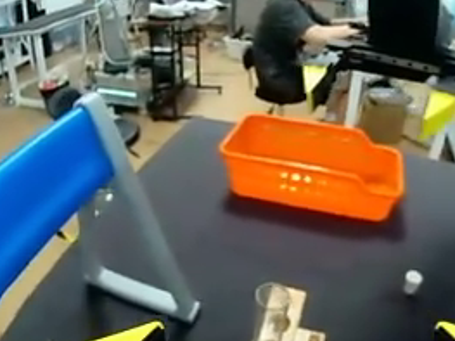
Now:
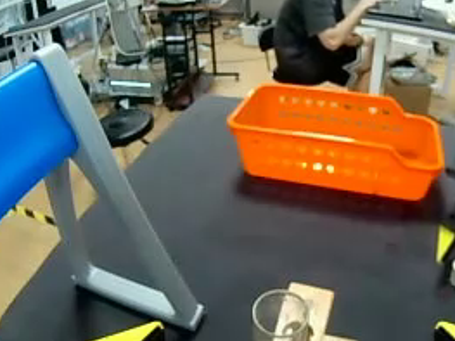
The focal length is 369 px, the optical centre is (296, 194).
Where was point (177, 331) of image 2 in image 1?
[177, 323]
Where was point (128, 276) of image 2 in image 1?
[134, 276]
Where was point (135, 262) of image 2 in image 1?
[142, 263]
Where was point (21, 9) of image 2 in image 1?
[11, 10]
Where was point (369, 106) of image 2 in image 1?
[341, 137]
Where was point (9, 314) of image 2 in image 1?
[25, 308]
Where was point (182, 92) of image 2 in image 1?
[166, 103]
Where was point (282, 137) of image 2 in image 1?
[266, 163]
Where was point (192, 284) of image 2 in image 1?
[190, 284]
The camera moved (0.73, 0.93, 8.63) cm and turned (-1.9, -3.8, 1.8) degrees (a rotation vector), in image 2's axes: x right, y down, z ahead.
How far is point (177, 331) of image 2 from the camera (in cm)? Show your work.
Match in image 1: (177, 323)
Lens distortion: too large to triangulate
Depth ≈ 33.5 cm
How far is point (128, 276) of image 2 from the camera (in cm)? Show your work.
Match in image 1: (134, 276)
Lens distortion: too large to triangulate
Depth ≈ 38.4 cm
